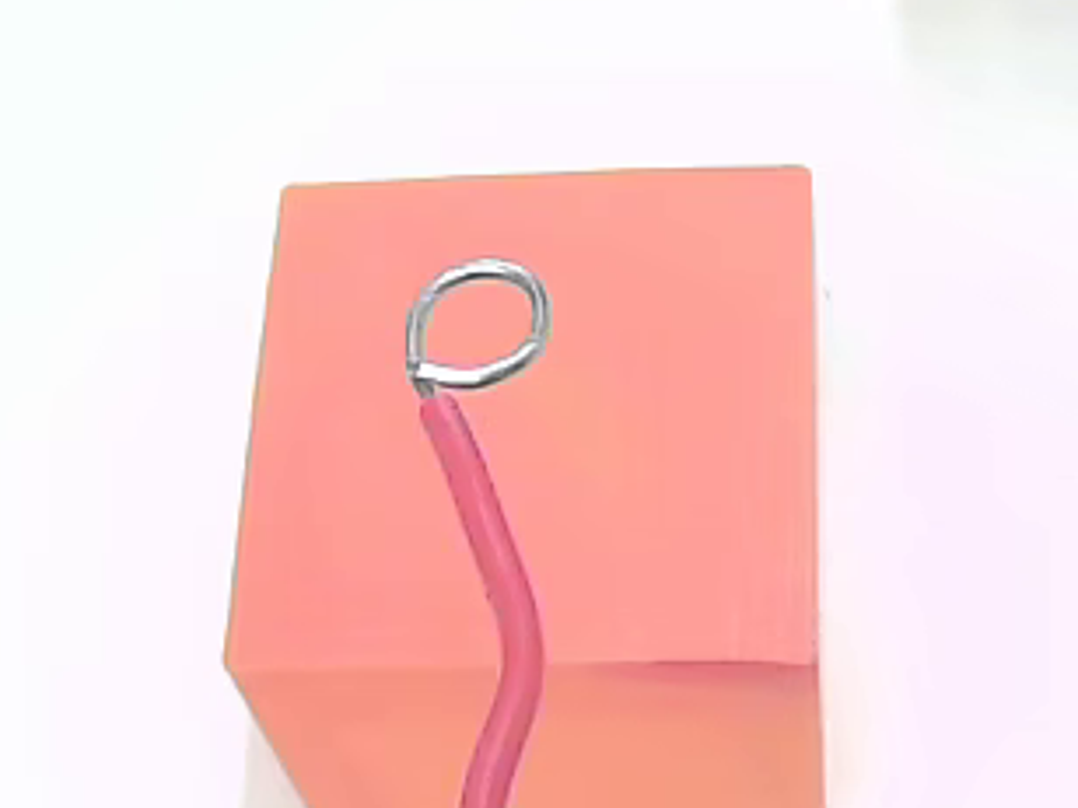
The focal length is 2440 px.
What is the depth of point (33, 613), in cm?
26.8
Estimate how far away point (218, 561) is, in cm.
27.0
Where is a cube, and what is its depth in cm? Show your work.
Pixel: (614, 519)
Endpoints: (244, 513), (818, 503)
Size in pixels = sqrt((818 - 244)**2 + (513 - 503)**2) = 574 px
Actual size ~ 5.2 cm
Distance from the camera = focal length * actual size / size in pixels = 2440 * 5.2 / 574 = 22.1 cm
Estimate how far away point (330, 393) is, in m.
0.219
